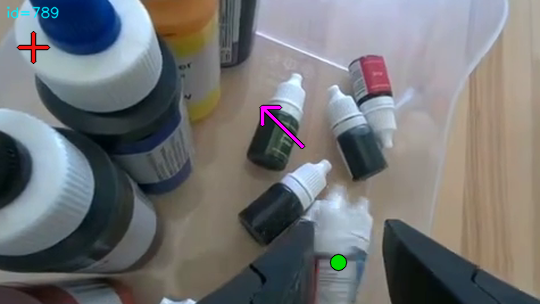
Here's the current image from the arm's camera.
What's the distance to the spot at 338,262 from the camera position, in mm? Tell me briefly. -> About 157mm.
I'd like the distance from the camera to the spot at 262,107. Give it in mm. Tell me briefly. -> Looks like 195mm.
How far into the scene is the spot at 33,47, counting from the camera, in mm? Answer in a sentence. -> Its depth is about 83mm.
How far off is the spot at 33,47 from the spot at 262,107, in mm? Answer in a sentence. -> It's about 121mm.
